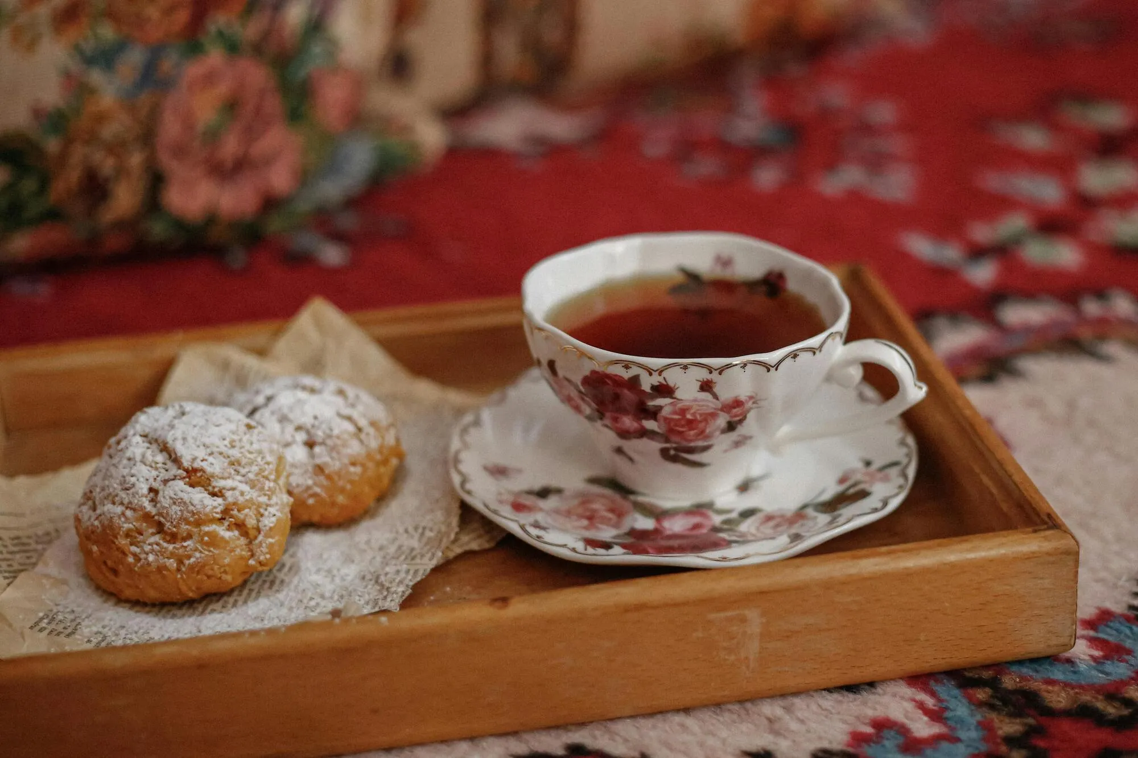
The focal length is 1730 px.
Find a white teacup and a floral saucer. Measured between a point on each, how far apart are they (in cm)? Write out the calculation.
White teacup: pixel (702, 393), depth ~ 50.9 cm
Floral saucer: pixel (635, 527), depth ~ 53.1 cm
Gap across the image ~ 4.6 cm
Depth gap = 53.1 - 50.9 = 2.2 cm
Straight-line distance = sqrt(gap across the image**2 + depth gap**2) = sqrt(4.6**2 + 2.2**2) = 5.1 cm
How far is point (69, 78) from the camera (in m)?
0.71
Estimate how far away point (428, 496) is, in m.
0.55
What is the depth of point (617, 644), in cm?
46.9
